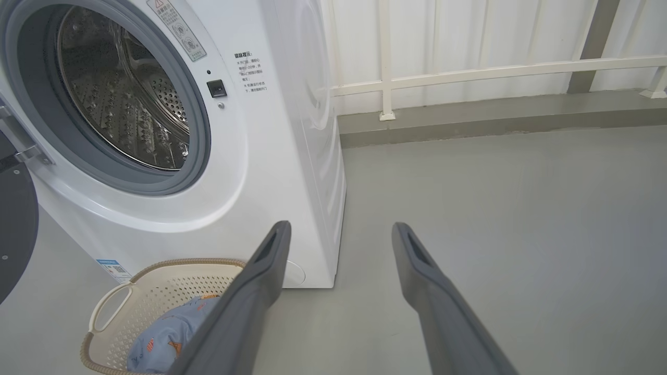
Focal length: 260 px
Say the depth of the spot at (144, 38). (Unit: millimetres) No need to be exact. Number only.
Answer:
312
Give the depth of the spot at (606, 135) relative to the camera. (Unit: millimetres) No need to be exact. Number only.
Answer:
884
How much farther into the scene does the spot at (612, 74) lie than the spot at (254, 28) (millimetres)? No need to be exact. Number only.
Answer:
728
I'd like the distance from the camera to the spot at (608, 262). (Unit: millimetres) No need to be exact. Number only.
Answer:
505
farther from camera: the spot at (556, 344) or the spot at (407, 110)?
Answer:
spot at (407, 110)
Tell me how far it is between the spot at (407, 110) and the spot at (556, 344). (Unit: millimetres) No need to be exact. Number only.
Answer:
1009
